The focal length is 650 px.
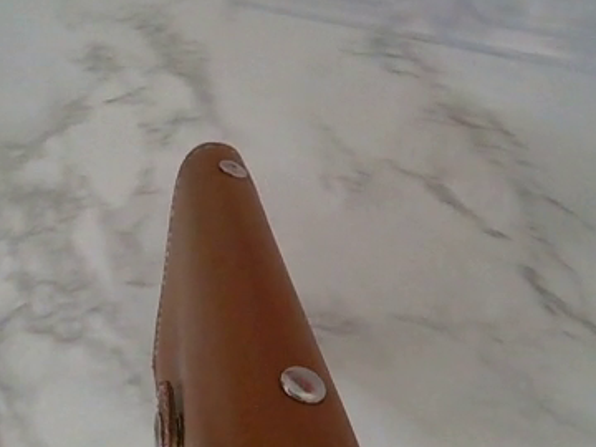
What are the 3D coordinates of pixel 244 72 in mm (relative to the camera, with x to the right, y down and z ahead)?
(-22, -59, 264)

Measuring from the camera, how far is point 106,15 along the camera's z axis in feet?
1.04

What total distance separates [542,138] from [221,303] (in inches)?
5.07

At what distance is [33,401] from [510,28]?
24.5 centimetres

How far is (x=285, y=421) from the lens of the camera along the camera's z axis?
0.09 meters

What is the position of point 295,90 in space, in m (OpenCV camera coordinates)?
(-0.002, -0.049, 0.250)

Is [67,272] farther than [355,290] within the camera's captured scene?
Yes

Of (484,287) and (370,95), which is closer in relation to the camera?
(484,287)

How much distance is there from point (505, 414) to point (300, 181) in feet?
0.34

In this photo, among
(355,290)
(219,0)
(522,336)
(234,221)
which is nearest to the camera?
(234,221)

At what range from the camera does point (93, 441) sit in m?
0.26

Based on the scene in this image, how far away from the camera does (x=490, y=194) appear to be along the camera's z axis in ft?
0.68

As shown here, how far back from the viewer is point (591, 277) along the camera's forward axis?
0.19 metres

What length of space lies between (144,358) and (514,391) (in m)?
0.14

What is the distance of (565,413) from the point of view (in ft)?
0.59

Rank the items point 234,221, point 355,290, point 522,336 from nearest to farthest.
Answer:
point 234,221
point 522,336
point 355,290

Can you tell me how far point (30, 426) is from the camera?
0.28 meters

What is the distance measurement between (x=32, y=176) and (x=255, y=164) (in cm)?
13.7

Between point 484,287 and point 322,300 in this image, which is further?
point 322,300

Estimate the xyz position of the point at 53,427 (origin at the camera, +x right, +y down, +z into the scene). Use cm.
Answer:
(-11.0, 9.2, 27.6)

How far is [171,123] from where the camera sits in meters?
0.28

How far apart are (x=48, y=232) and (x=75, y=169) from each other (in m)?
0.03

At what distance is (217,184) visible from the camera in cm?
14.8
